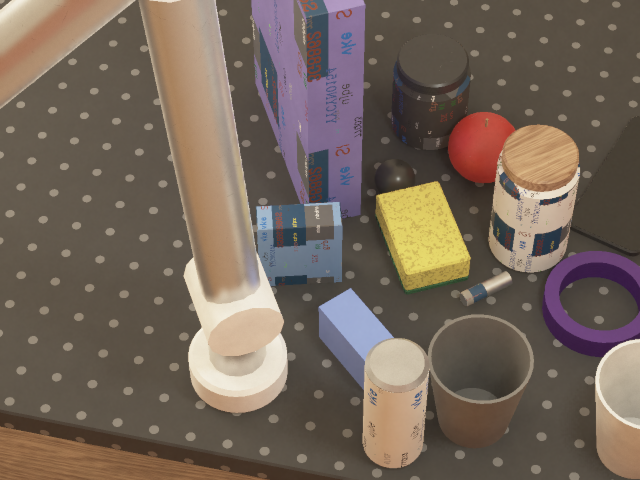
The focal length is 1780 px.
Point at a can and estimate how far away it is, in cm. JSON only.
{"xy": [395, 402], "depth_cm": 145.6}
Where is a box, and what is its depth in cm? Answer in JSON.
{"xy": [314, 93], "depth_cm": 155.1}
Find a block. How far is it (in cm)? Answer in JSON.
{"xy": [350, 331], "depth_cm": 157.6}
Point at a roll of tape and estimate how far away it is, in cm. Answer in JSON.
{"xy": [587, 269], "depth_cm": 165.8}
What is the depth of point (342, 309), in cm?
159.0
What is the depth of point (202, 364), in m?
1.573
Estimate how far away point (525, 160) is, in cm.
157.6
